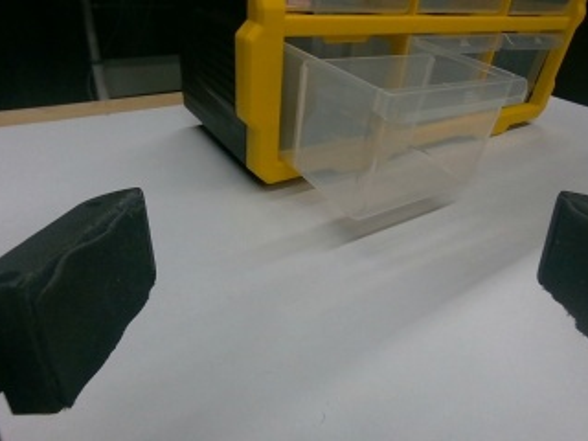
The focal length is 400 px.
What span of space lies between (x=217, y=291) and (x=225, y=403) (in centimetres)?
6.6

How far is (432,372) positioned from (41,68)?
1877 millimetres

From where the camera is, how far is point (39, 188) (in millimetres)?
294

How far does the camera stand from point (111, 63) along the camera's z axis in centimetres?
175.4

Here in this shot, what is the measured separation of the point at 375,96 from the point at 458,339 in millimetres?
130

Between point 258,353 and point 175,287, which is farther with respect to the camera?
point 175,287

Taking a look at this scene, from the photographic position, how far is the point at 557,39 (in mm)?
409

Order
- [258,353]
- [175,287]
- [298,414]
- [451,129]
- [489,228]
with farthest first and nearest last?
[489,228]
[451,129]
[175,287]
[258,353]
[298,414]

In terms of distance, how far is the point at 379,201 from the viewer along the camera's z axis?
0.798 feet

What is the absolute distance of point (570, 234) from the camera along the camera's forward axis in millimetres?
78

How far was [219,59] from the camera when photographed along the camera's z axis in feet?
0.964

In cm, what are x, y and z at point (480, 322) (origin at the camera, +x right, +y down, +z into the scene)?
(10.1, 5.5, 20.9)

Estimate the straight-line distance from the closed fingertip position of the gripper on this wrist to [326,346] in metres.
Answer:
0.100

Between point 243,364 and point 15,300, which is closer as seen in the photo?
point 15,300

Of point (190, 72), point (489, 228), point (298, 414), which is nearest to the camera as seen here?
point (298, 414)

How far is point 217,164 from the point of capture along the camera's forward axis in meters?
0.343

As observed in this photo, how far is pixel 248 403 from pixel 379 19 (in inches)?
10.27

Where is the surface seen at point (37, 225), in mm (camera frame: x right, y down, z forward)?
(-159, 3, 257)

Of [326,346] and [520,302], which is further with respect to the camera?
[520,302]

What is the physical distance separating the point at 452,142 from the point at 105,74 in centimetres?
185.9

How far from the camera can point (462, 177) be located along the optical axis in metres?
0.286

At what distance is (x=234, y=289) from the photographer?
8.69 inches

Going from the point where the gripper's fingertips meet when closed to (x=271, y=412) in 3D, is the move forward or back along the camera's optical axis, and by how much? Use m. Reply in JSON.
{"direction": "forward", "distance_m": 0.053}

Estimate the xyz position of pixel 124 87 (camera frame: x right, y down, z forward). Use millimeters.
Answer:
(-759, -598, 1832)

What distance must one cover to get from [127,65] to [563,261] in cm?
200.6

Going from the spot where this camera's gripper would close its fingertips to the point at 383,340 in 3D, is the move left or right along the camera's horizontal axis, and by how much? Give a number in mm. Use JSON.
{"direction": "right", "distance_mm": 28}

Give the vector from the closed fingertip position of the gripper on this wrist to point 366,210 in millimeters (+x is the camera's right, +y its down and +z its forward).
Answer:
(28, -8, 130)
